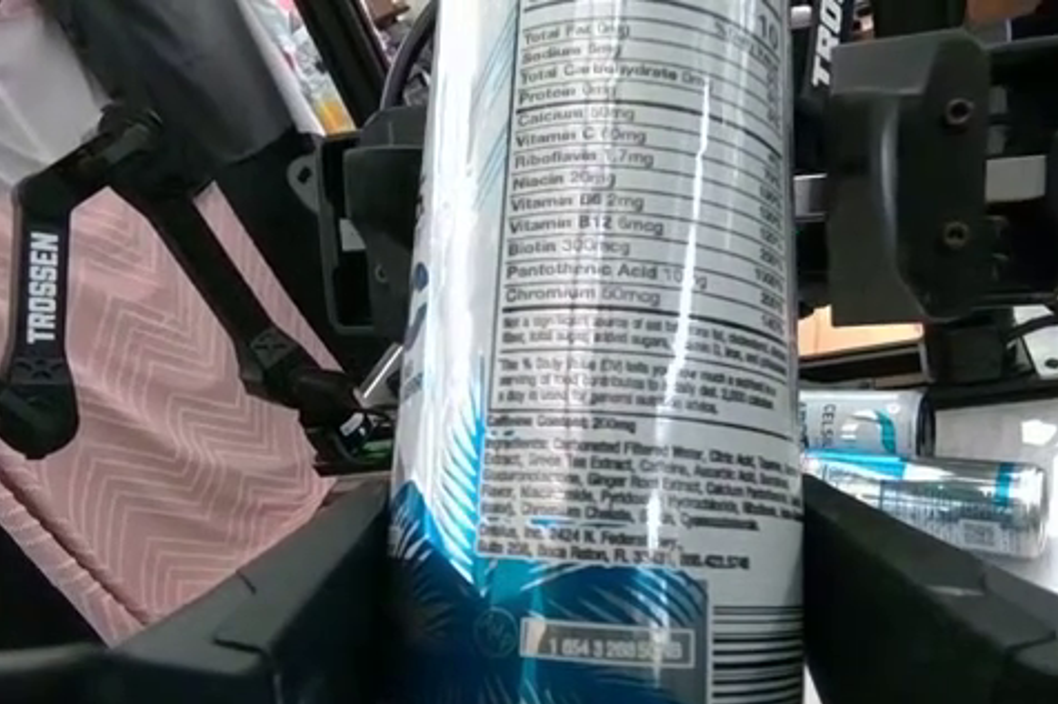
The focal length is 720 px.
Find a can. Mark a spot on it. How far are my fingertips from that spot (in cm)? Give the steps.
Where the fingertips would meet: at (580, 522), depth ≈ 10.9 cm
Can: at (596, 534), depth ≈ 7.6 cm
Ahead = object depth - fingertip depth = 7.6 - 10.9 = -3.3 cm
Right of the fingertips ≈ -0.1 cm
Down from the fingertips ≈ -0.4 cm
Distance = √(ahead² + right² + down²) = √((-3.3)² + (-0.1)² + (-0.4)²) = 3.3 cm
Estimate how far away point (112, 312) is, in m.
1.992
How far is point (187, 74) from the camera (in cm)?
226.9
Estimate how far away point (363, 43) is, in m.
0.509
